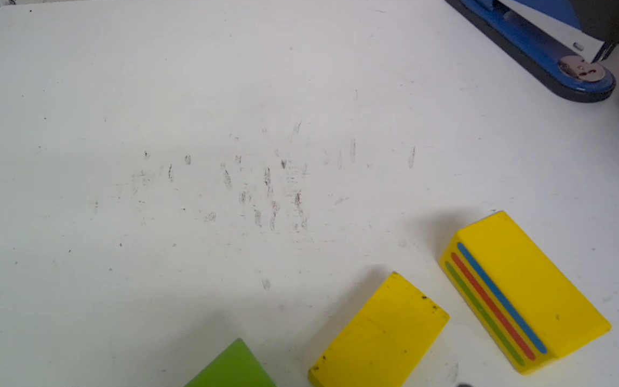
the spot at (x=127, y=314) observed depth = 0.174 metres
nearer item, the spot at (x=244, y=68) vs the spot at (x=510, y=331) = the spot at (x=510, y=331)
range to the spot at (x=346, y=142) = 0.245 metres
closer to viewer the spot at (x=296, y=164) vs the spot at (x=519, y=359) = the spot at (x=519, y=359)
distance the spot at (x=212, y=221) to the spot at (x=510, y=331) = 0.152 metres
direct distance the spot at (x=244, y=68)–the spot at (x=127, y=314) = 0.198 metres
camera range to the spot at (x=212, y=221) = 0.207 metres
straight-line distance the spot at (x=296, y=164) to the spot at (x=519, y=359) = 0.146 metres
